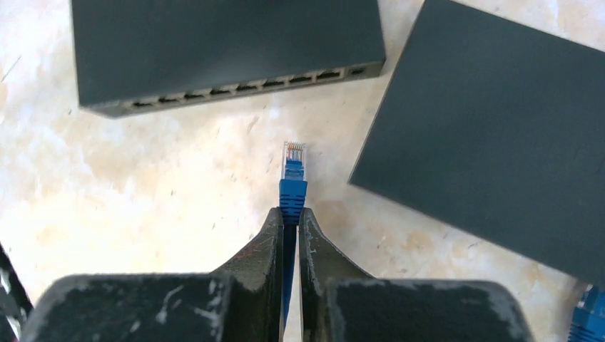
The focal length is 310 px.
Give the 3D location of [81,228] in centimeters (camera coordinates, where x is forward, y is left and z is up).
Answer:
(18.1, 13.1, -3.3)

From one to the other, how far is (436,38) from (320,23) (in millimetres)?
56

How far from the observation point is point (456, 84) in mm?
142

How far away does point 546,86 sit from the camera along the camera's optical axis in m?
0.139

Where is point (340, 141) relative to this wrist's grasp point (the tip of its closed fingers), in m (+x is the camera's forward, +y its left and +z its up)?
(0.022, -0.025, 0.038)

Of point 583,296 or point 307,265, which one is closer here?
point 307,265

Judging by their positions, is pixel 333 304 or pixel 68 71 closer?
pixel 333 304

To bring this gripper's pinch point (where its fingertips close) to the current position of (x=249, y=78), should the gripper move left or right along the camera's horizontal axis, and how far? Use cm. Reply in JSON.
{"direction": "left", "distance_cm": 2.2}

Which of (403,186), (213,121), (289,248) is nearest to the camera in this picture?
(289,248)

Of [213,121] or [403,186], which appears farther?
[213,121]

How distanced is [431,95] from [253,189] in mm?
103

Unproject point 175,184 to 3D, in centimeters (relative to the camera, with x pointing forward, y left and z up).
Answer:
(17.7, 7.4, -0.7)

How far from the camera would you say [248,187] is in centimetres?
17.4

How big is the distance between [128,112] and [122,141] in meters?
0.018

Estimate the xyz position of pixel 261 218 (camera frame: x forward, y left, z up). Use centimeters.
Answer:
(17.2, 2.3, -2.5)

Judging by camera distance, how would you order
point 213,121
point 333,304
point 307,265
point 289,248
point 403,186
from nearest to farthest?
point 333,304
point 307,265
point 289,248
point 403,186
point 213,121

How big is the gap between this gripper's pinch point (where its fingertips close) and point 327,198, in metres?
0.028

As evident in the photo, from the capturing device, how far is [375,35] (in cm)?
14.7

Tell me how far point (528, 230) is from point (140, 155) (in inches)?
8.01

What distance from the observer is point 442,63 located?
0.470ft

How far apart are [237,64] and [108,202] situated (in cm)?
11.3

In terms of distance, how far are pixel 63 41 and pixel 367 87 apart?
0.188m

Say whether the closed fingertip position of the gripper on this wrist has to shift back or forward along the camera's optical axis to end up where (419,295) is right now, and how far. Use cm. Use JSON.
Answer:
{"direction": "back", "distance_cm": 11.6}

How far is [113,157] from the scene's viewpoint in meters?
0.182

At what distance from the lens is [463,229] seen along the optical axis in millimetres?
138

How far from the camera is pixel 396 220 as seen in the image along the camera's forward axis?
165 mm

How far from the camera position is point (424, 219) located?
164mm
